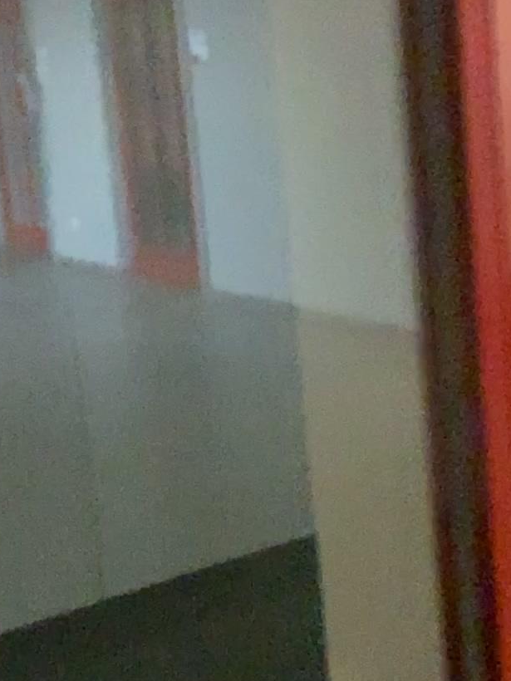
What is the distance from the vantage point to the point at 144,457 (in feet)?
12.2

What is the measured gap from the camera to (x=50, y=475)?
11.7ft

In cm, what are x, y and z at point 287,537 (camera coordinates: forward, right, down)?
(397, 9, 58)

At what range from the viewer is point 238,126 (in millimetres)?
3719

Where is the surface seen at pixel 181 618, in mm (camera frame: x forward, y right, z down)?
(3687, -201, 757)

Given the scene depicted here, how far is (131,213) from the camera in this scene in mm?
3580

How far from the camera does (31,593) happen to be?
3616 millimetres

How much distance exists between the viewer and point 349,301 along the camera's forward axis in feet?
4.45

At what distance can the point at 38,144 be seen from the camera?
3420 mm

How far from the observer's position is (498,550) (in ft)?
2.60

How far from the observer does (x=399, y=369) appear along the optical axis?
4.31 ft

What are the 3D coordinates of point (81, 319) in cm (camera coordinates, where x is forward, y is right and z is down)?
(356, -46, -6)
